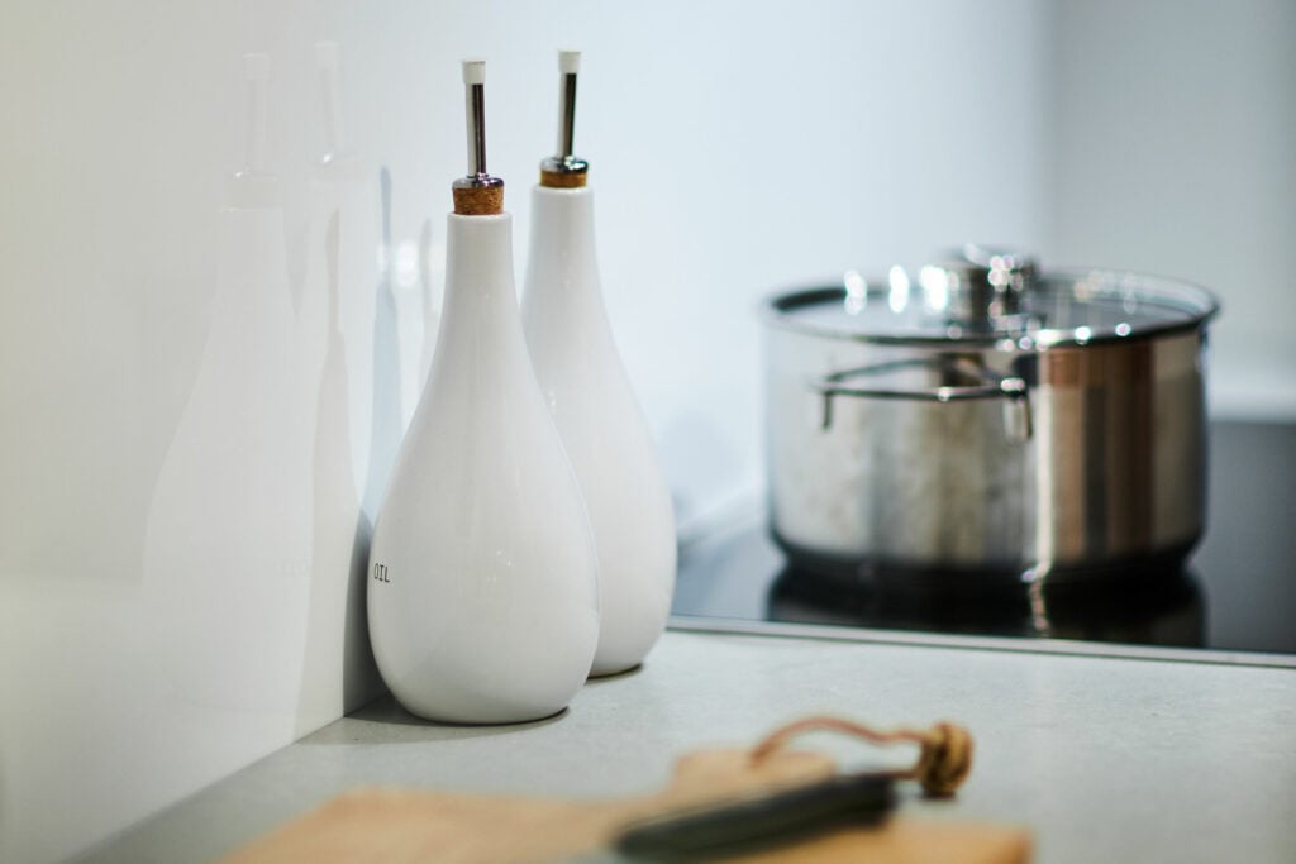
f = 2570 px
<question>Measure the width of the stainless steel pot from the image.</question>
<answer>about 0.22 metres</answer>
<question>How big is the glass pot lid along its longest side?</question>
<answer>about 0.25 metres</answer>
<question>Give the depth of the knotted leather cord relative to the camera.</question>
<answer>about 0.96 metres</answer>
